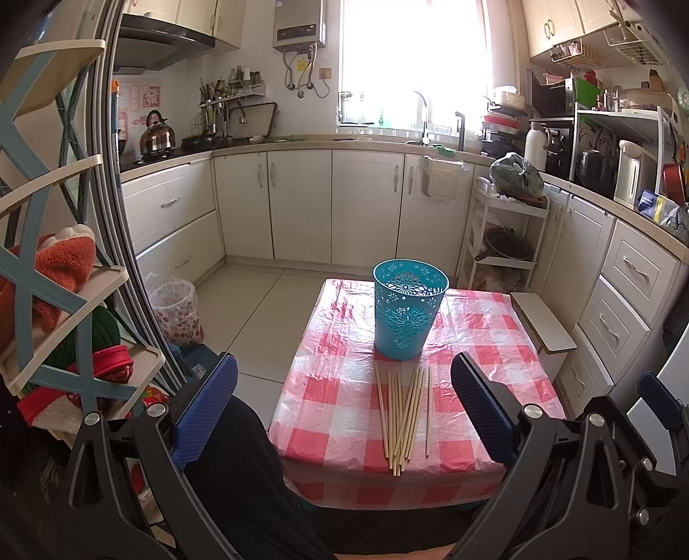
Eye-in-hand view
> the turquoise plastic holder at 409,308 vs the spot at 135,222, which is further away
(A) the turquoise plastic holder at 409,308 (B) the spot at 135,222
B
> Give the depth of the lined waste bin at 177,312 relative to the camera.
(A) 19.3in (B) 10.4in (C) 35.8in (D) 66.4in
C
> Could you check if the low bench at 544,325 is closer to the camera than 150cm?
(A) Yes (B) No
A
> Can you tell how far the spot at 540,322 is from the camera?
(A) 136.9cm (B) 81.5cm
B
